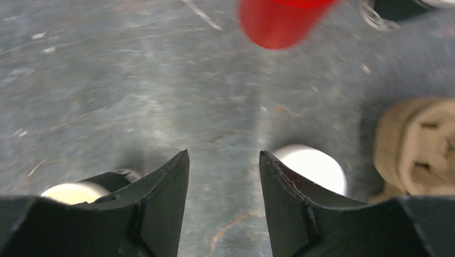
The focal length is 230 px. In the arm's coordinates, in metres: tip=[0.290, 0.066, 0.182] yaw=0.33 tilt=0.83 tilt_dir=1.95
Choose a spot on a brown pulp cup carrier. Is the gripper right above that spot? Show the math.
Brown pulp cup carrier: at (414, 141)
Going straight down, the gripper lands at: (231, 134)
Gap right in the picture ≈ 0.185 m
Gap up in the picture ≈ 0.000 m
Picture right, in the arm's axes = (cos(yaw), sin(yaw)) = (cos(0.33), sin(0.33)) = (0.946, 0.324)
Picture up, in the arm's axes = (-sin(yaw), cos(yaw)) = (-0.324, 0.946)
Move = gap right * picture right + gap up * picture up = 0.185 * (0.946, 0.324) + 0.000 * (-0.324, 0.946) = (0.175, 0.060) m
Goal = tip + move = (0.290, 0.066) + (0.175, 0.060) = (0.465, 0.126) m
Length of the move = sqrt(0.175^2 + 0.060^2) = 0.185 m
Lined up (within 0.02 m)? 0.185 >= 0.02, so no
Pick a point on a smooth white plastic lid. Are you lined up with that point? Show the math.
Smooth white plastic lid: at (305, 160)
Going straight down, the gripper lands at: (231, 134)
Gap right in the picture ≈ 0.087 m
Gap up in the picture ≈ -0.026 m
Picture right, in the arm's axes = (cos(yaw), sin(yaw)) = (cos(0.33), sin(0.33)) = (0.946, 0.324)
Picture up, in the arm's axes = (-sin(yaw), cos(yaw)) = (-0.324, 0.946)
Move = gap right * picture right + gap up * picture up = 0.087 * (0.946, 0.324) + (-0.026) * (-0.324, 0.946) = (0.091, 0.004) m
Goal = tip + move = (0.290, 0.066) + (0.091, 0.004) = (0.381, 0.070) m
Length of the move = sqrt(0.091^2 + 0.004^2) = 0.091 m
Lined up (within 0.02 m)? 0.091 >= 0.02, so no
